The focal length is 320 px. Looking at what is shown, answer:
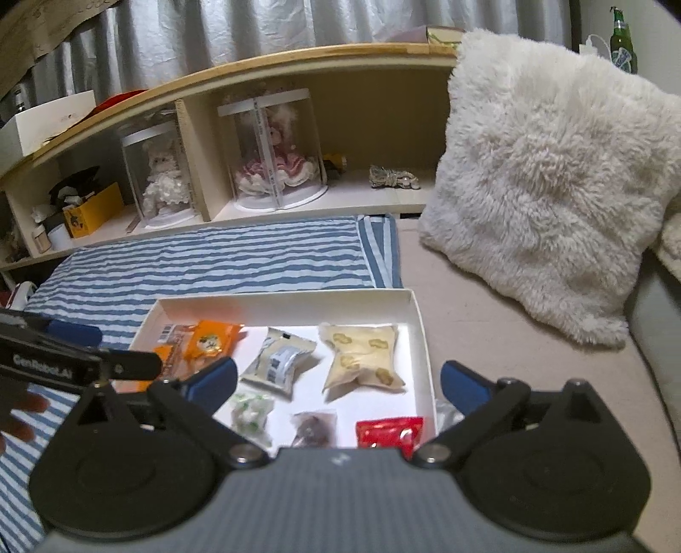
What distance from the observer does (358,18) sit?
0.557m

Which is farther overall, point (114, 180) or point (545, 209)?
point (114, 180)

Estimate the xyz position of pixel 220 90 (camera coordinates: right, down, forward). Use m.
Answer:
(-0.232, -0.389, 0.497)

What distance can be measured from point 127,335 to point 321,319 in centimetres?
28.8

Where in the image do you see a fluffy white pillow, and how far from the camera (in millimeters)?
[553, 178], 274 millimeters

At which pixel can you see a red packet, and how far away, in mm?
[388, 430], 249 mm

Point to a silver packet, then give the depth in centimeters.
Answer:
[278, 361], 30.8 centimeters

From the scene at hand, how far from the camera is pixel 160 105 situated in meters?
0.434

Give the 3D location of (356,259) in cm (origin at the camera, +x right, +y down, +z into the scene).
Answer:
(2.5, -4.3, 45.2)

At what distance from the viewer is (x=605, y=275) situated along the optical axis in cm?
27.3

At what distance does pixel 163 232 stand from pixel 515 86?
0.669 meters

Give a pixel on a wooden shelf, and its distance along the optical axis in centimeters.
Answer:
(299,67), 40.3 centimeters

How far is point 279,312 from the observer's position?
367 mm

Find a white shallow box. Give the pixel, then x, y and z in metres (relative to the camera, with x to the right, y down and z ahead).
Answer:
(418, 322), at (0.078, 0.032, 0.308)

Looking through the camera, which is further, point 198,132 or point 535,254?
point 198,132

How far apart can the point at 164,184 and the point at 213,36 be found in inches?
17.31

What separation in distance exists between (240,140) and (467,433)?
1.988 feet

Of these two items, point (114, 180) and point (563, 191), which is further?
point (114, 180)

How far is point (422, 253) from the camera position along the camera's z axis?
0.484 meters

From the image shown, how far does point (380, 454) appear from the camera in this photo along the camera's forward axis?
57mm

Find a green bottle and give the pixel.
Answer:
(622, 38)

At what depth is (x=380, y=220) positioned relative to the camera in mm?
545

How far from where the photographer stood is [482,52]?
315 millimetres
